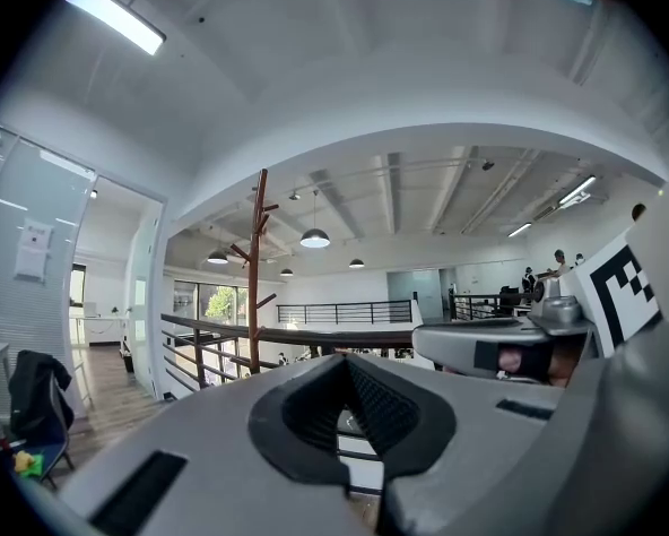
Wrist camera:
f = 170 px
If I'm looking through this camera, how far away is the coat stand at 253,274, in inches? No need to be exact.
23in
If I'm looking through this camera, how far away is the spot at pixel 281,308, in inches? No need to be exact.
270in
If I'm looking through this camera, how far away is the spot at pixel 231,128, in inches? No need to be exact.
68in
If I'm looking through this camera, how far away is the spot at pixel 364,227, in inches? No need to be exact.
212in
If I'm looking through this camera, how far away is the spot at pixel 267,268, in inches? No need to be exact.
234in
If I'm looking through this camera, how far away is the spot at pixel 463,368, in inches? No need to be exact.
4in
